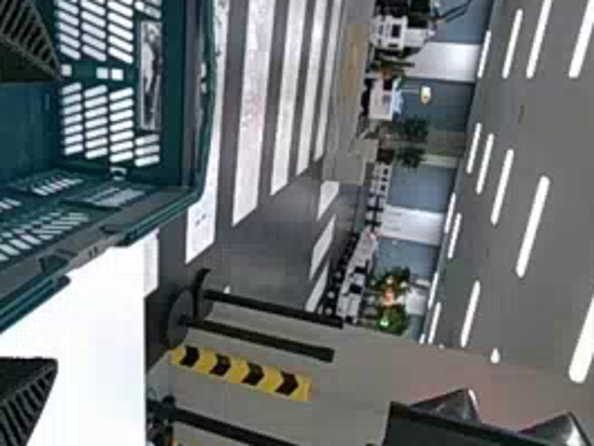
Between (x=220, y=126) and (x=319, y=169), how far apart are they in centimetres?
375.4

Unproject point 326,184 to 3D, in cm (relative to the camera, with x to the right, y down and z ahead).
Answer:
(40.7, -57.1, 736.2)

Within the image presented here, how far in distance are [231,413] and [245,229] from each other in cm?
144.4

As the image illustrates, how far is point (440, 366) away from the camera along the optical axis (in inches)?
116.20

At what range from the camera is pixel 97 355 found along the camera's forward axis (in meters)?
0.585

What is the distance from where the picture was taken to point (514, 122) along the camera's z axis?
842.3 centimetres

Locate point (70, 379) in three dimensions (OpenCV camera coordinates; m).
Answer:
(-0.264, 0.184, 0.540)

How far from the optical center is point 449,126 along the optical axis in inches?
547.25

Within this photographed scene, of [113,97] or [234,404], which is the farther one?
[234,404]

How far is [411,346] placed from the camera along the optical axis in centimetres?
312.9

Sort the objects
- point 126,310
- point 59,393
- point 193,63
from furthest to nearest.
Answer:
point 126,310, point 59,393, point 193,63

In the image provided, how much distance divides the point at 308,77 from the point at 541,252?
3.258 meters

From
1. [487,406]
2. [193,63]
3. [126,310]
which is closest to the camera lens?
[193,63]

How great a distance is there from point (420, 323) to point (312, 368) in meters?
11.983

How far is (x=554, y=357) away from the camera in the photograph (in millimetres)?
4743

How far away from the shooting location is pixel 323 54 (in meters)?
5.460

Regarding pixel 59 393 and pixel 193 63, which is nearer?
pixel 193 63

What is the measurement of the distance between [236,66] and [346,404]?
201.2cm

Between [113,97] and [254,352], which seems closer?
[113,97]

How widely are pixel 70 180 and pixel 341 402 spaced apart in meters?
2.394

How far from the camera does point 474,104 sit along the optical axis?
13592 mm

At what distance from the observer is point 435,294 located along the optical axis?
13558 millimetres

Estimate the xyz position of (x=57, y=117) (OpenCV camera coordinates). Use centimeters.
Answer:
(-22.1, -9.8, 42.5)
